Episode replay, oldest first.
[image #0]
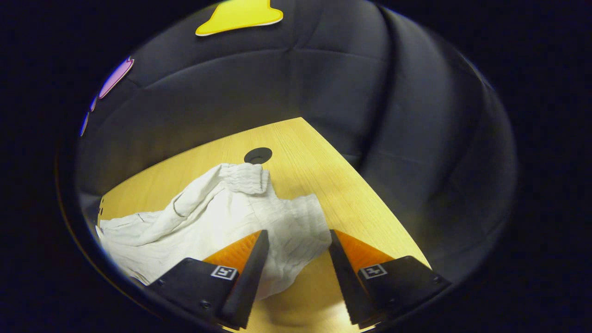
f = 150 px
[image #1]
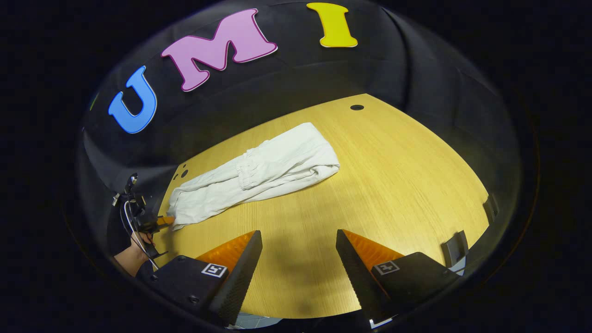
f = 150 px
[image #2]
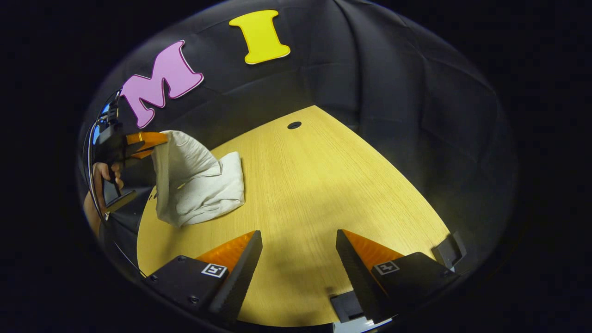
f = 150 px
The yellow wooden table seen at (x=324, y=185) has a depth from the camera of 30.8 centimeters.
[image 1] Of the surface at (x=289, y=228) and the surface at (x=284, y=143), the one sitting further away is the surface at (x=284, y=143).
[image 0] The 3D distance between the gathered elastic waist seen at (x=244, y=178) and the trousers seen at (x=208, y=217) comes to 7.1 centimeters.
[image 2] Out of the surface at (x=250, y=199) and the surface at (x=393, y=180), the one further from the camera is the surface at (x=250, y=199).
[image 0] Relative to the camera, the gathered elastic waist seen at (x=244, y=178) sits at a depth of 14.6 centimeters.
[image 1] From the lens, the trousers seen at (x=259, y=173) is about 37.5 centimeters away.
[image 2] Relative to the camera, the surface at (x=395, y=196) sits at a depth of 23.2 centimeters.
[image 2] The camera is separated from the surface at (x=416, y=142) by 43.8 centimeters.
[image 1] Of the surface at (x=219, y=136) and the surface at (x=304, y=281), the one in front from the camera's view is the surface at (x=304, y=281).
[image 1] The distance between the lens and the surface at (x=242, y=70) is 37.5 centimeters.
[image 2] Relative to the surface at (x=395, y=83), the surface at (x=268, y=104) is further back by 20.2 centimeters.
